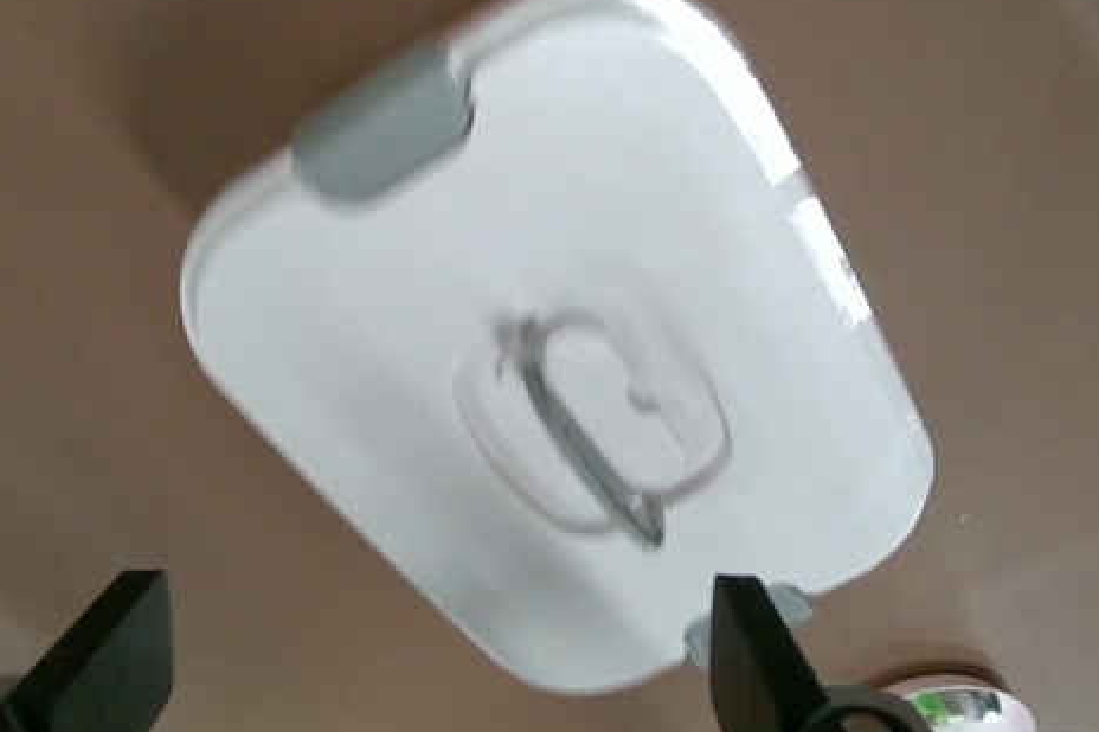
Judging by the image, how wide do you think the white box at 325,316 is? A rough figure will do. I'd say 0.24 metres.
